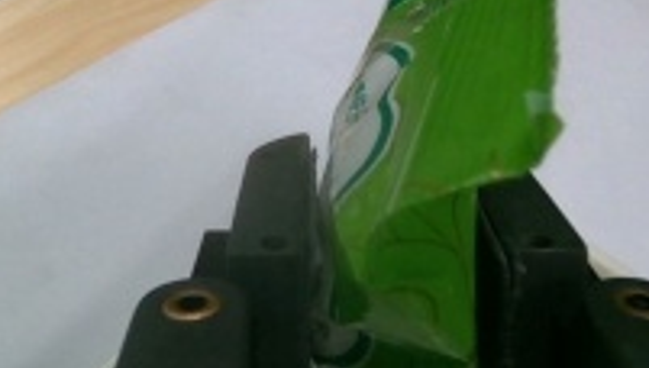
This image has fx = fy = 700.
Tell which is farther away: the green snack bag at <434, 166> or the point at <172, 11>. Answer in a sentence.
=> Of the green snack bag at <434, 166> and the point at <172, 11>, the one farther from the camera is the point at <172, 11>.
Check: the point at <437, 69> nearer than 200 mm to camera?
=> Yes.
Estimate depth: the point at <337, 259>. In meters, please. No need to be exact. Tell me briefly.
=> The point at <337, 259> is at a depth of 0.08 m.
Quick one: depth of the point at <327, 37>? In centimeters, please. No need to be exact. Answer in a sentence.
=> Looking through the camera, the point at <327, 37> is about 30 cm away.
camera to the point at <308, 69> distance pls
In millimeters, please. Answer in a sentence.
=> In camera coordinates, the point at <308, 69> has a depth of 287 mm.
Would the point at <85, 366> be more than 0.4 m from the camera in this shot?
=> No.
